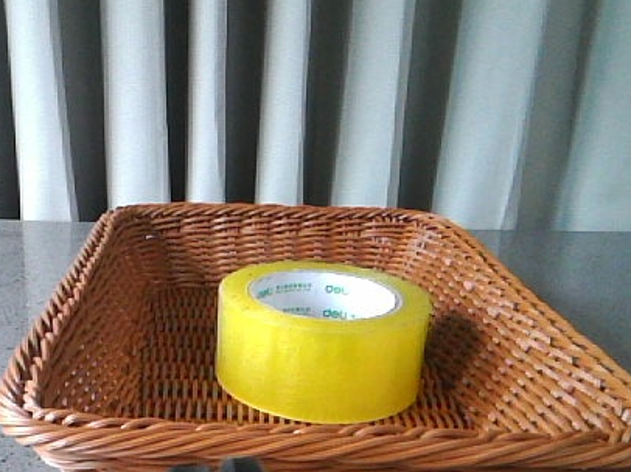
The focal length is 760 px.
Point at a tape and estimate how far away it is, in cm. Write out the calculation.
Location: (317, 339)
Edge pixels: (218, 328), (421, 357)
Size in the image = √((421 - 218)² + (357 - 328)²) = 205 px
Real size ≈ 10.4 cm
Depth = focal length · real size / size in the image = 760 · 10.4 / 205 = 38.6 cm
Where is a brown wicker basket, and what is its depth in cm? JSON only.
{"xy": [526, 416], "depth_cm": 34.3}
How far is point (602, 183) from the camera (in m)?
0.784
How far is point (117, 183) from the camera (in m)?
0.767
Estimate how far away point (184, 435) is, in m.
0.250
